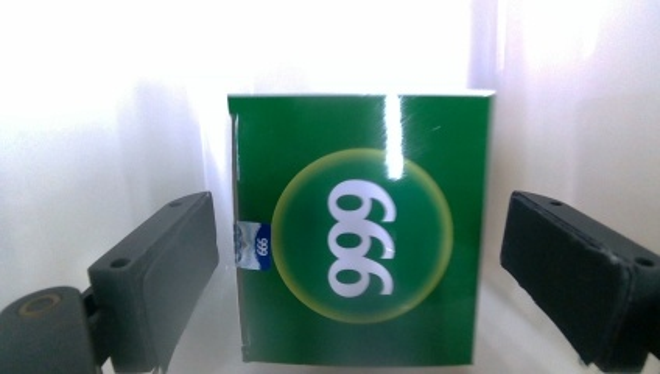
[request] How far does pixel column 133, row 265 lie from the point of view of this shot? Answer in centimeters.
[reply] 6.3 cm
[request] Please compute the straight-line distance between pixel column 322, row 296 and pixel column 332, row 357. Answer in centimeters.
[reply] 2.1 cm
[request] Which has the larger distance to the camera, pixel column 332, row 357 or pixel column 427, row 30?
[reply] pixel column 427, row 30
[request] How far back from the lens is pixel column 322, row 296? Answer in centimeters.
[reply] 10.4 cm
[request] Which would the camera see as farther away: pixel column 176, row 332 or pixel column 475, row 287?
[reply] pixel column 475, row 287
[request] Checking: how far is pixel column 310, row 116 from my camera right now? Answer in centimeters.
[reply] 9.6 cm
